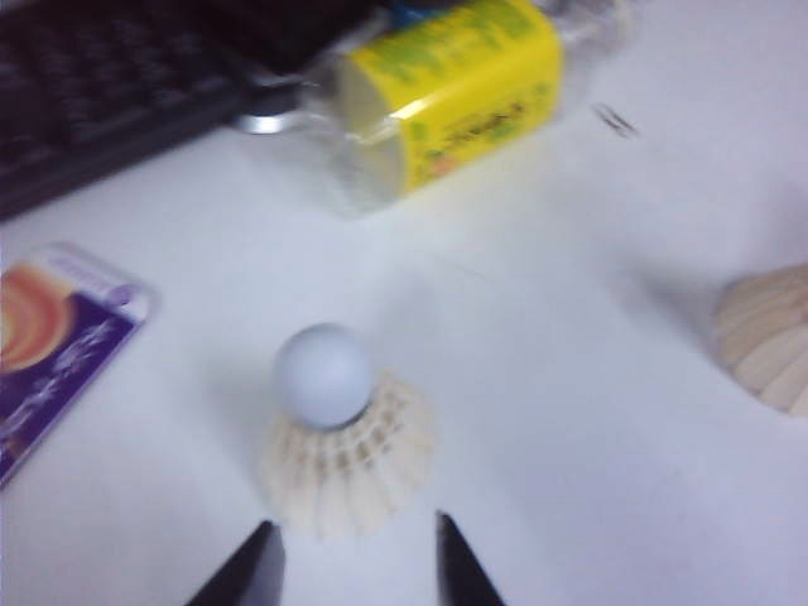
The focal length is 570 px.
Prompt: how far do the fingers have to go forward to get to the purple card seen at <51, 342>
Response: 13.1 cm

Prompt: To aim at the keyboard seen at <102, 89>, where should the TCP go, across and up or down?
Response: 14.2 cm left / 3.6 cm up

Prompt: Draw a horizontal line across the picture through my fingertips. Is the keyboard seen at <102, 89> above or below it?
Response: above

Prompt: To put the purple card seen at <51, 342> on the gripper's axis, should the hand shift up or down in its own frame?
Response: down

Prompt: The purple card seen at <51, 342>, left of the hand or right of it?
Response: left

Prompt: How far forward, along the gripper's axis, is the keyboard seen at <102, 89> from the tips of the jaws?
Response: 22.5 cm

